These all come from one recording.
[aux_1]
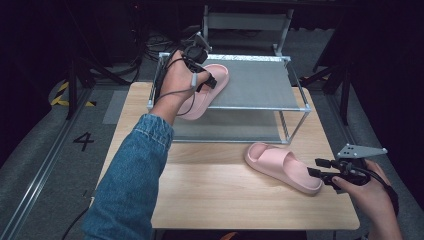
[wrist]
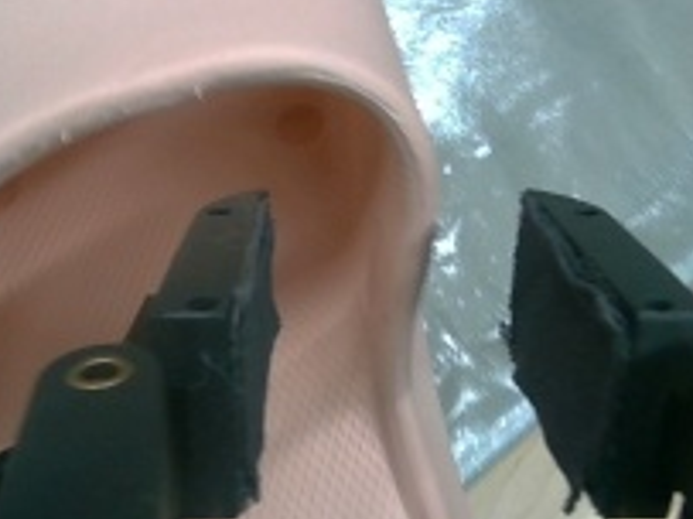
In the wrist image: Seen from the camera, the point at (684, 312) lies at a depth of 3.1 inches.
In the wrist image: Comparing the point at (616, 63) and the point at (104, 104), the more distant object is the point at (616, 63).
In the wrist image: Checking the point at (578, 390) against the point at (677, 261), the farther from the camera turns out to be the point at (677, 261).
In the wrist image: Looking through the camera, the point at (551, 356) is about 3.8 inches away.
